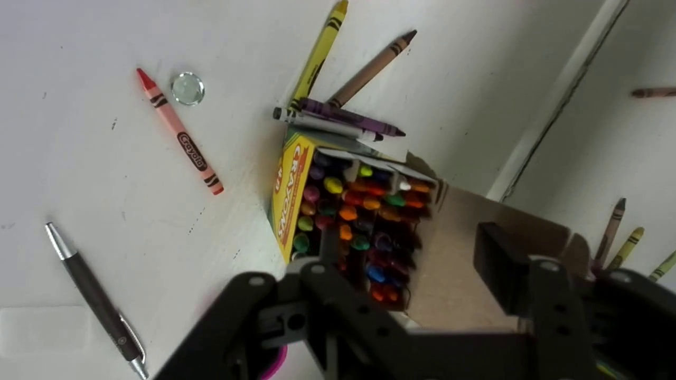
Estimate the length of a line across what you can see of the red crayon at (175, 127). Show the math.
Physical size ~ 9.2 cm
Endpoints: (136, 68), (220, 193)
Apparent size = sqrt((220 - 136)**2 + (193 - 68)**2) = 151 px
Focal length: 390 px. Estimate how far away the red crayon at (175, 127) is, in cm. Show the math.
Distance = focal length * physical size / apparent size = 390 * 9.2 / 151 = 23.8 cm
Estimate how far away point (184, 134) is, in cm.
25.1
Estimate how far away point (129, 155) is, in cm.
25.0
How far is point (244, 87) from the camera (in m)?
0.259
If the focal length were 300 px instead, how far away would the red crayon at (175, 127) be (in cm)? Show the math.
Distance = focal length * physical size / apparent size = 300 * 9.2 / 151 = 18.3 cm
